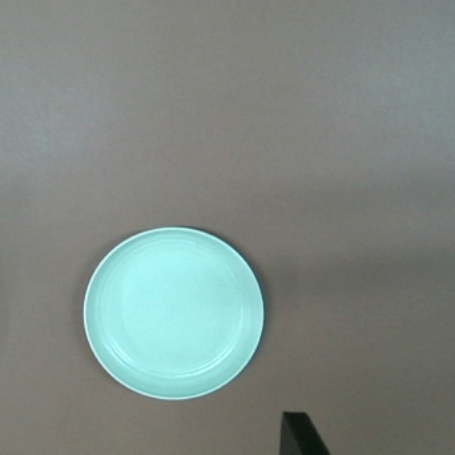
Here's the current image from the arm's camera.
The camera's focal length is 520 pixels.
Test: the plate width greater than 3 inches? yes
How far away from the viewer does the plate sit (inches)? approx. 23.3 inches
